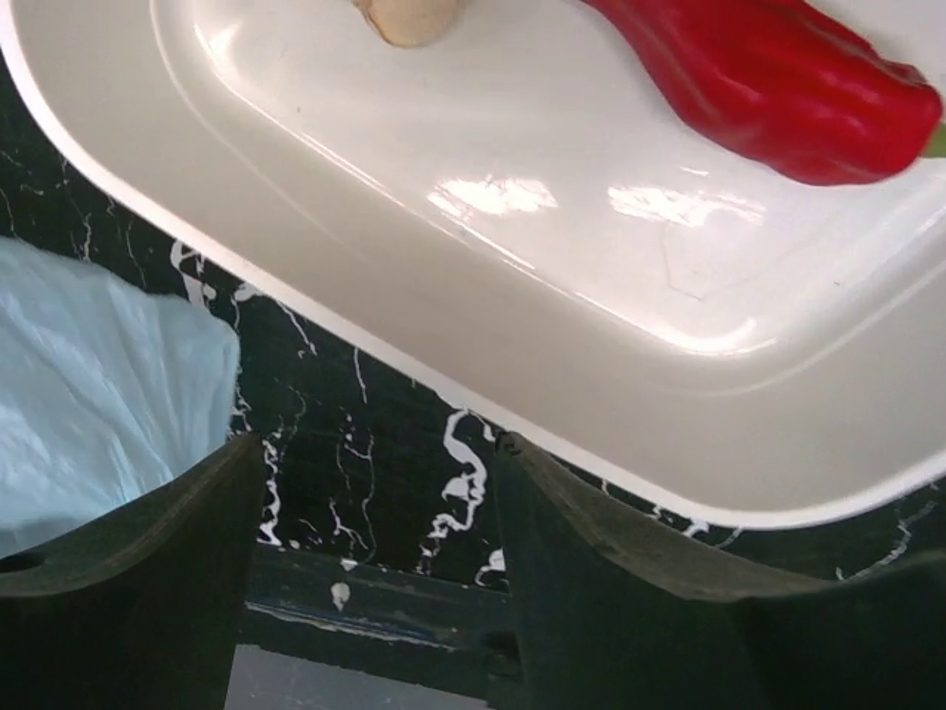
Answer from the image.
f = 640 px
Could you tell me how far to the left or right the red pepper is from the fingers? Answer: right by 0.127 meters
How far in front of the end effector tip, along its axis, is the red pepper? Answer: approx. 0.107 meters
